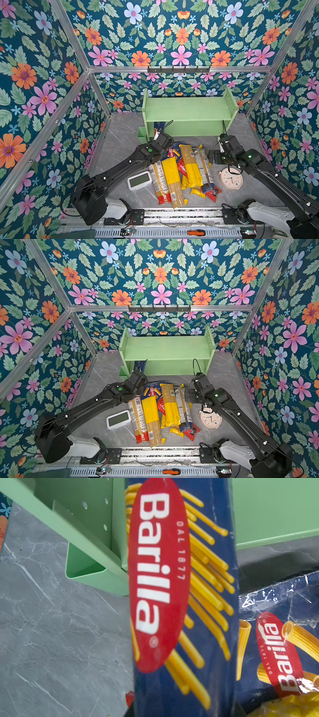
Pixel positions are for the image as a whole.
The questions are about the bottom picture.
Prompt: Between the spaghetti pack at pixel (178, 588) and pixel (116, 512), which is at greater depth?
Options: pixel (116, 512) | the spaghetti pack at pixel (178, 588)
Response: pixel (116, 512)

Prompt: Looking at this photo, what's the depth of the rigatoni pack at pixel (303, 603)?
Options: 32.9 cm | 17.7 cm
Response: 17.7 cm

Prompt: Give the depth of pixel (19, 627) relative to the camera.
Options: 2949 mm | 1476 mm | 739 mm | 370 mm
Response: 370 mm

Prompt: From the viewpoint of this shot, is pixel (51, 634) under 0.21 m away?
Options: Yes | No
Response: No

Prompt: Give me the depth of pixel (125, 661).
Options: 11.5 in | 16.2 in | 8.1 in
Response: 11.5 in

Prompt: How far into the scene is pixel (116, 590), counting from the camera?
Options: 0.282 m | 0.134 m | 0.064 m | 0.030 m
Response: 0.282 m

